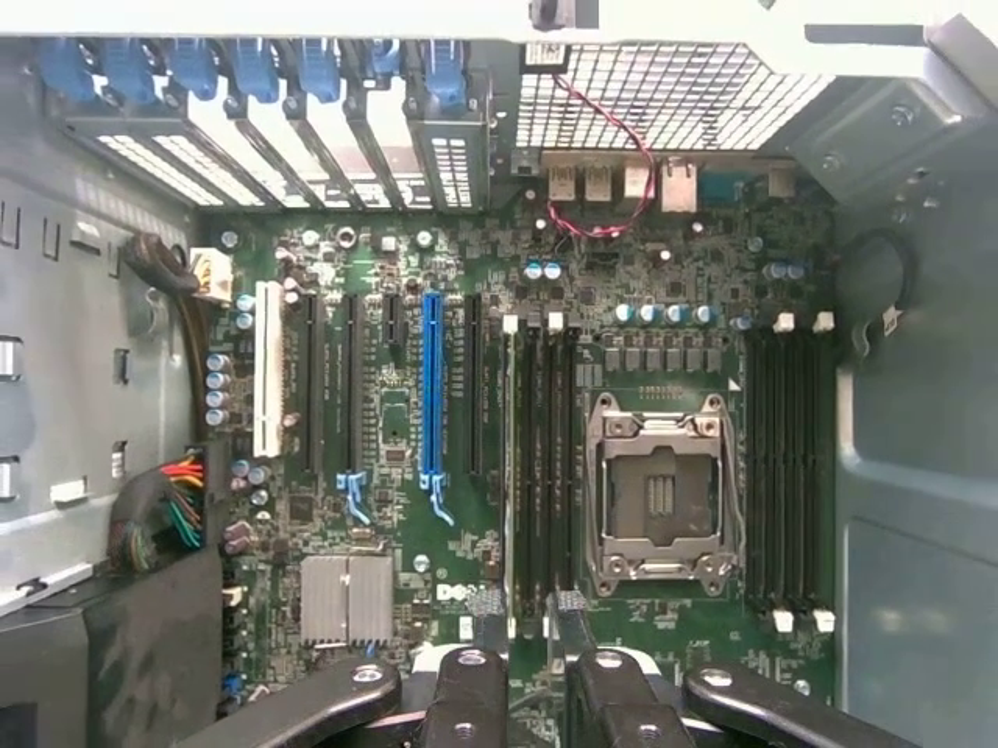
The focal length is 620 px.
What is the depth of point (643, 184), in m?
0.29
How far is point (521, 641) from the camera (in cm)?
31.3
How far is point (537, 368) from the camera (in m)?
0.32
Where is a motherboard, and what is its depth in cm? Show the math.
Pixel: (473, 404)
Opposite edges: (235, 453), (830, 443)
Span in the image = sqrt((830 - 235)^2 + (453 - 443)^2) = 595 px
Real span: about 30.8 cm
Depth = focal length * real span / span in the image = 620 * 30.8 / 595 = 32.1 cm
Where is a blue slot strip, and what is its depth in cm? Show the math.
Pixel: (251, 55)
Opposite edges: (234, 76), (275, 66)
Span in the image = sqrt((275 - 234)^2 + (76 - 66)^2) = 42 px
Real span: about 1.4 cm
Depth = focal length * real span / span in the image = 620 * 1.4 / 42 = 20.7 cm
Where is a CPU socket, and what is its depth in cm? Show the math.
Pixel: (660, 468)
Opposite edges: (662, 413), (662, 580)
Span in the image = 580 - 413 = 167 px
Real span: about 8.4 cm
Depth = focal length * real span / span in the image = 620 * 8.4 / 167 = 31.2 cm
